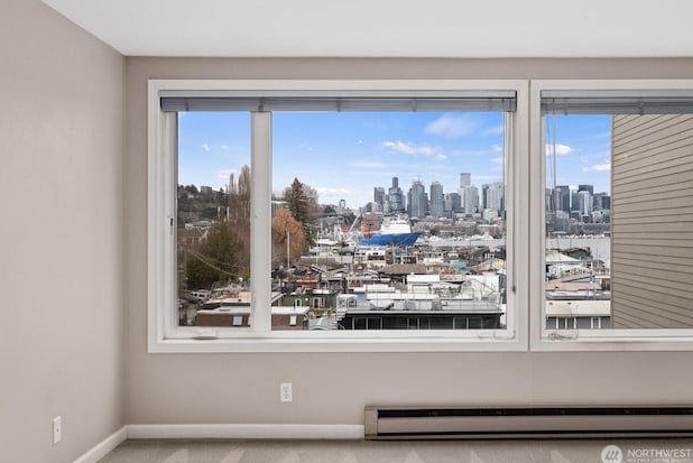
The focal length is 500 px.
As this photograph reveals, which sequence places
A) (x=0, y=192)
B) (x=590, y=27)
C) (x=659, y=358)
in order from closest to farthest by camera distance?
(x=0, y=192) < (x=590, y=27) < (x=659, y=358)

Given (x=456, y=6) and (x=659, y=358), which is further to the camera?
(x=659, y=358)

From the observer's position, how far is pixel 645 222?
3.49 m

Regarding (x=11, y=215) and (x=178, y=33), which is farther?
(x=178, y=33)

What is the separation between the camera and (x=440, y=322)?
137 inches

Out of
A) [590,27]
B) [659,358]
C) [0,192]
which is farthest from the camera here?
[659,358]

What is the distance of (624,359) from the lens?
3299mm

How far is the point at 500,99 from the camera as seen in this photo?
334 cm

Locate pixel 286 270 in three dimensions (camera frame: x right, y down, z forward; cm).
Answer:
(-41, 27, 348)

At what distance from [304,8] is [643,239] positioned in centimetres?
273

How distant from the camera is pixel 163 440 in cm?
326

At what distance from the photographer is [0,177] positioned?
2212 mm

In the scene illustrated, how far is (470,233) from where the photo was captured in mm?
3498

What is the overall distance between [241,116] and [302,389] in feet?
6.18

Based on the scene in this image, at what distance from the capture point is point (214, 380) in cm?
330

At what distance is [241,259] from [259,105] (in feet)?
3.42

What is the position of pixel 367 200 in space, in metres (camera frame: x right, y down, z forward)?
(0.14, -0.22, 3.52)

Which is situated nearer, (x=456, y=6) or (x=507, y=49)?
(x=456, y=6)

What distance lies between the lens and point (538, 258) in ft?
10.8

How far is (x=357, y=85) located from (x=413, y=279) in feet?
4.47

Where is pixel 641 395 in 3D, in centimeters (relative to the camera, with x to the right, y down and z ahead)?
(193, 107, 329)

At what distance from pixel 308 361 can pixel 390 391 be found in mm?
572

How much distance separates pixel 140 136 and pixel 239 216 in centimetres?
82
